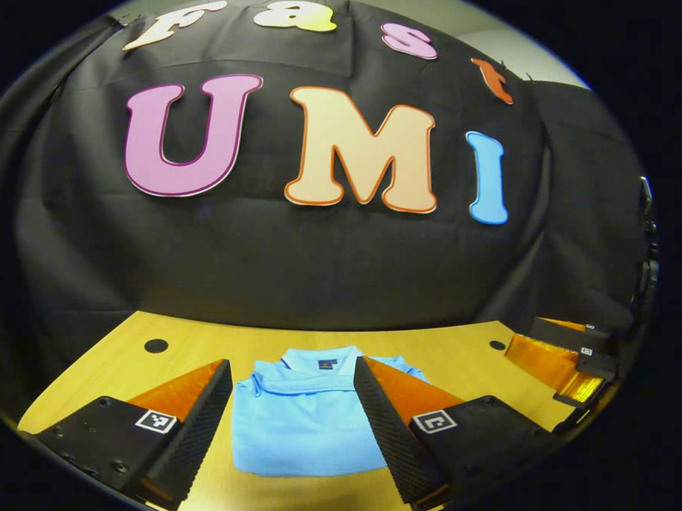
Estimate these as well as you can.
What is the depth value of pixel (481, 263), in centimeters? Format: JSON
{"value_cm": 59.7}
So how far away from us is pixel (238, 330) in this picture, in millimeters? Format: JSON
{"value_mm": 490}
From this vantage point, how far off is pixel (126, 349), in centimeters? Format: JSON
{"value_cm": 30.4}
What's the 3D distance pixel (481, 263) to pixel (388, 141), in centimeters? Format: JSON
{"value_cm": 43.0}
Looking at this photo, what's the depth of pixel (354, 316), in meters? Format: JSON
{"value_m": 0.548}
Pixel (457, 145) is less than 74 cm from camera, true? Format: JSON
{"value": true}
